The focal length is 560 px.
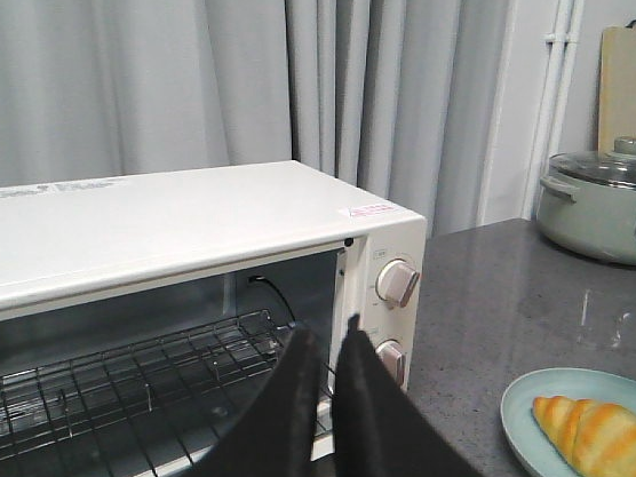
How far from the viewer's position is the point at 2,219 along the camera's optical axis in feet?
1.280

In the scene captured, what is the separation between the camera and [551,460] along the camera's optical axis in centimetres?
48.2

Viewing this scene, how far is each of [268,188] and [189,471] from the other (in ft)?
1.431

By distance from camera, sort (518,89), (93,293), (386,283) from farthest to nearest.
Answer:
1. (518,89)
2. (386,283)
3. (93,293)

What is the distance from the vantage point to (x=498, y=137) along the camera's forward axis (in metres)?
1.024

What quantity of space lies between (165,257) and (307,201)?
0.492 ft

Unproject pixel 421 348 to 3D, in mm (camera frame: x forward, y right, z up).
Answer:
(639, 116, -123)

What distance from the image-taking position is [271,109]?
757mm

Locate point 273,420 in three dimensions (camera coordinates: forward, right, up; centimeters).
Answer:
(7.9, -0.6, -2.5)

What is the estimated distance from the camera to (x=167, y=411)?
47.5cm

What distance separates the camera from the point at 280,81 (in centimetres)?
74.9

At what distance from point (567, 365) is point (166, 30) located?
57.2cm

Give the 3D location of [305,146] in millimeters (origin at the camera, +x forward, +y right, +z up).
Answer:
(798, -17, 131)

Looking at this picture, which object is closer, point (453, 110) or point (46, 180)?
point (46, 180)

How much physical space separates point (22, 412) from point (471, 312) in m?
0.502

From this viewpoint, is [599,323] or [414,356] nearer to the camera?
[414,356]

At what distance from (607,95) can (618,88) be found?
0.034 metres

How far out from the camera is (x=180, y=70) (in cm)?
63.4

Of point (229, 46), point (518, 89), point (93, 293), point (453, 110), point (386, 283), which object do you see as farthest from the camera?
point (518, 89)

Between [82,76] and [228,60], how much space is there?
0.579 ft

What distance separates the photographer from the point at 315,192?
49.0 centimetres

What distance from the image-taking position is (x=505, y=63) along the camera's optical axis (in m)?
0.971

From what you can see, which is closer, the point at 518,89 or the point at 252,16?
the point at 252,16
